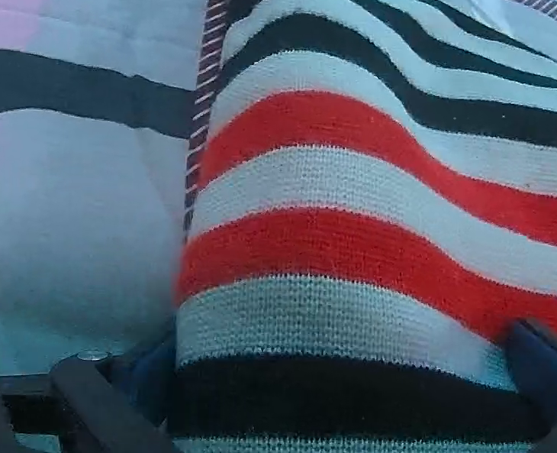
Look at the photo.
what depth is the spot at pixel <250, 367> at
Use m.
Answer:
0.11 m
the depth at the spot at pixel <209, 256> in m?
Answer:
0.13 m
Could you estimate how far the spot at pixel <220, 260> is from the camera in m?
Answer:
0.13 m
